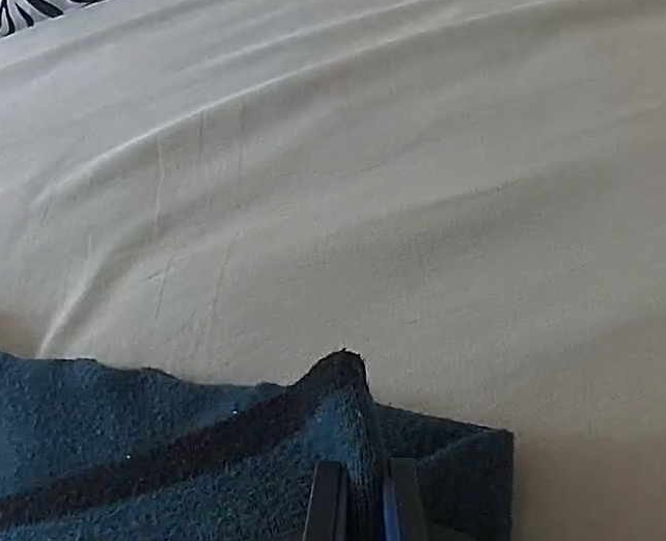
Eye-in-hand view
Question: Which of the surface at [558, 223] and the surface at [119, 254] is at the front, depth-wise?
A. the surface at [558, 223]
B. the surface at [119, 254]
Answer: A

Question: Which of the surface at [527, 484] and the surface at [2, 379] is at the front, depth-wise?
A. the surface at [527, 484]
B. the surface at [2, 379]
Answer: A

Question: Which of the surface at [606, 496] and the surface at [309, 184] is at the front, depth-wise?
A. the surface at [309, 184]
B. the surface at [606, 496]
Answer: B

